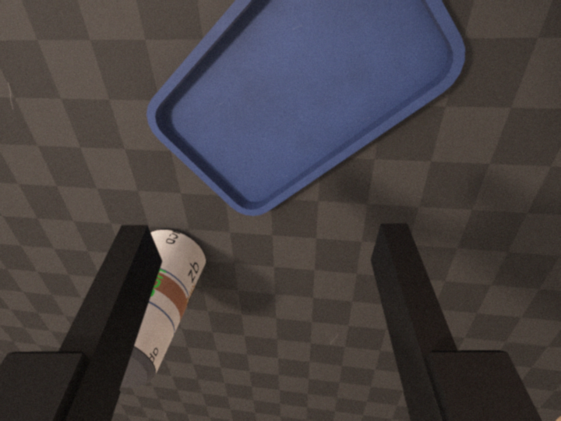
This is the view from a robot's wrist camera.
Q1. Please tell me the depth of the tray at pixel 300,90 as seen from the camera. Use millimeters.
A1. About 221 mm from the camera.

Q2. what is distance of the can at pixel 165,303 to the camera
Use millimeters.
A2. About 256 mm.

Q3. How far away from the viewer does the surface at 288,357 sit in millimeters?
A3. Its depth is about 413 mm.

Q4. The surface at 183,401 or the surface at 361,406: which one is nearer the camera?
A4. The closer one is the surface at 361,406.

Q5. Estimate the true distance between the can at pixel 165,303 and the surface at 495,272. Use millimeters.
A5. It's about 286 mm.

